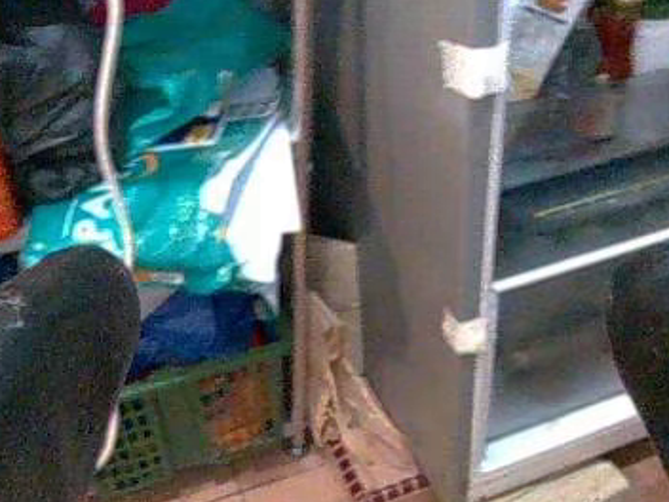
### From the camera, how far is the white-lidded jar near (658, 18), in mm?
~771 mm

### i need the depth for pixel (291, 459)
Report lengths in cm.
~101.1 cm

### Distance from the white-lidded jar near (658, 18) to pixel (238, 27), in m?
~0.424 m

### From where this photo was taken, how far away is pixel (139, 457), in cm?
~88.1 cm

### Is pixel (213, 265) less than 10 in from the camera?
no

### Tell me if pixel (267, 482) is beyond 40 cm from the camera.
yes

